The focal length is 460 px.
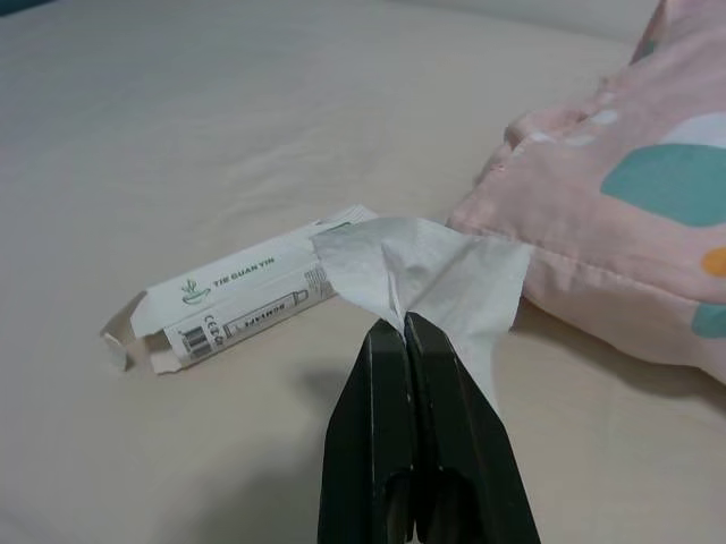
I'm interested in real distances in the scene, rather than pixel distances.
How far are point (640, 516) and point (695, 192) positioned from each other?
0.14 m

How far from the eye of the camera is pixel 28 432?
0.703 ft

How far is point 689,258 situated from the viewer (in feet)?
0.60

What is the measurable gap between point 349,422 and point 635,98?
271 mm

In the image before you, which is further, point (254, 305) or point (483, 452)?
point (254, 305)

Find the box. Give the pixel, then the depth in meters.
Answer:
[233,299], 0.232 meters

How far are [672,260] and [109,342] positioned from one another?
0.26m

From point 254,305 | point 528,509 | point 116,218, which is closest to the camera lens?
point 528,509

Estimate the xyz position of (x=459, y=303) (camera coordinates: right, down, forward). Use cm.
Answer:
(2.6, 1.0, 12.6)

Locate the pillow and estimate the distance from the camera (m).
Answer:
(613,217), 0.200 m

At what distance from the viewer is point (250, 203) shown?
34.5cm

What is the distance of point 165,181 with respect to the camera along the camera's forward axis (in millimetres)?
371

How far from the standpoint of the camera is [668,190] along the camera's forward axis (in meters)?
0.20

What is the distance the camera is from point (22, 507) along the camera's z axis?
0.635 feet

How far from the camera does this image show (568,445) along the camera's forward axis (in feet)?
0.71

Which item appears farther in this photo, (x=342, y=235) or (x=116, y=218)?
(x=116, y=218)

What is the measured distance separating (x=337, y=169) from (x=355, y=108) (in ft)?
0.42

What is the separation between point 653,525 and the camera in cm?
19.1

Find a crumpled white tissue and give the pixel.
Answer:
[425, 266]

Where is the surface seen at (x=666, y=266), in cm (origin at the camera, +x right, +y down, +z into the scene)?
(12.3, 0.0, 18.6)
